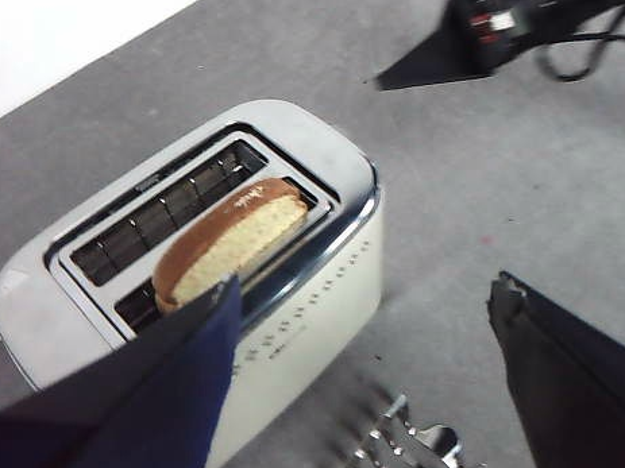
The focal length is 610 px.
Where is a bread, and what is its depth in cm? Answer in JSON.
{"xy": [263, 213], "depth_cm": 37.5}
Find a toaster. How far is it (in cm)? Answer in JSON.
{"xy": [74, 294], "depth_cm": 38.2}
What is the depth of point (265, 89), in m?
0.747
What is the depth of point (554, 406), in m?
0.101
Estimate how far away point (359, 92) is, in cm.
74.5
